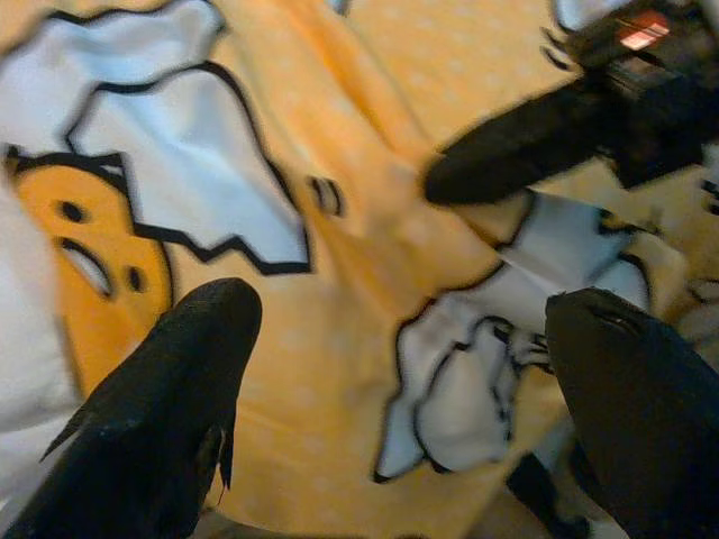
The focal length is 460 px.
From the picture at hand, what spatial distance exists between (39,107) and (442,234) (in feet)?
0.626

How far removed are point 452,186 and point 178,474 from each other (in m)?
0.152

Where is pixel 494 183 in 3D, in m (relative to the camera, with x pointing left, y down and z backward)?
(-0.051, -0.035, -0.180)

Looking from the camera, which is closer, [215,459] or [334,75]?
[215,459]

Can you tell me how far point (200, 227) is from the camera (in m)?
0.211

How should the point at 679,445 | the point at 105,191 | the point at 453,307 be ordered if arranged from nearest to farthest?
the point at 679,445
the point at 105,191
the point at 453,307

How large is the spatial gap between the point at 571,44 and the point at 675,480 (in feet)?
0.485

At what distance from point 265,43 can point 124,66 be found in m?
0.081

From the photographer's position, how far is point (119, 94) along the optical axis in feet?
0.698

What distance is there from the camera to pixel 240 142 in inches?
8.83

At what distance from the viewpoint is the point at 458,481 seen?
1.067 ft

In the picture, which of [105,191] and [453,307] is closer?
[105,191]

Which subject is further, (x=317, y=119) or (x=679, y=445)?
(x=317, y=119)

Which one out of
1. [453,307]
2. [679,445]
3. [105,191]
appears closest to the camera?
[679,445]

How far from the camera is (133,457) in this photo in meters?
0.057

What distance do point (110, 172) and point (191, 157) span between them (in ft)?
0.116

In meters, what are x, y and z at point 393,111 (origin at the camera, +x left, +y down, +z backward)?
(-0.016, -0.086, -0.245)

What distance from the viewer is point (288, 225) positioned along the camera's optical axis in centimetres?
22.1

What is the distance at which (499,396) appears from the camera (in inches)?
11.90

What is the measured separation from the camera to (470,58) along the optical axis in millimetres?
305

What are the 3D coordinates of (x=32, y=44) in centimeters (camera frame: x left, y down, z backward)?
(15.1, -10.5, -20.9)

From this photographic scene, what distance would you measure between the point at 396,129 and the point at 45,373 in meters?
0.216

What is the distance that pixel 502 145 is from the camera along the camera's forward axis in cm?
17.1
